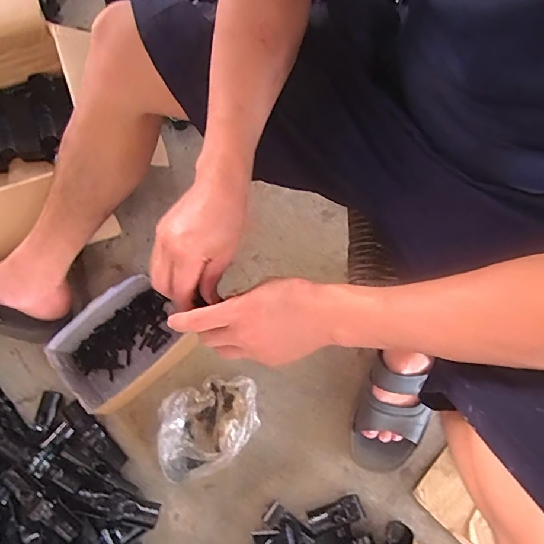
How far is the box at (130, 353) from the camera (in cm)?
68.9
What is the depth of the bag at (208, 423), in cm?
67.4
